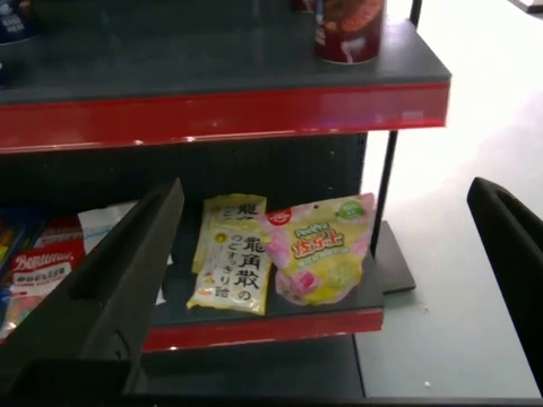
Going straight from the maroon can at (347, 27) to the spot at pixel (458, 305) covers 107 centimetres.
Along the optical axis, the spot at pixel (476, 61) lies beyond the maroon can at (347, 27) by 175 centimetres.
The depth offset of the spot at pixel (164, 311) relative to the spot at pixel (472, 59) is -144 centimetres.
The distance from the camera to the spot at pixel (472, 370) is 100 centimetres.
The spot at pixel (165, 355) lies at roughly 100 centimetres from the camera.
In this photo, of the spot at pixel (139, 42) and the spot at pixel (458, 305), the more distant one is the spot at pixel (458, 305).
